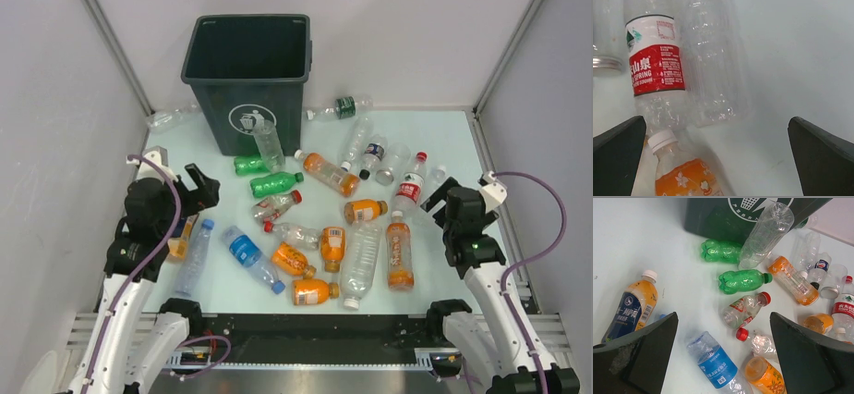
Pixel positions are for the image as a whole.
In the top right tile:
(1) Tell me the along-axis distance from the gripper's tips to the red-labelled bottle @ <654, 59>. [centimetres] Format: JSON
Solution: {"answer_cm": 11}
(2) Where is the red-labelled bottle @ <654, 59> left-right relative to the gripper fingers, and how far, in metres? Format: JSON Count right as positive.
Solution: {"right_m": -0.07}
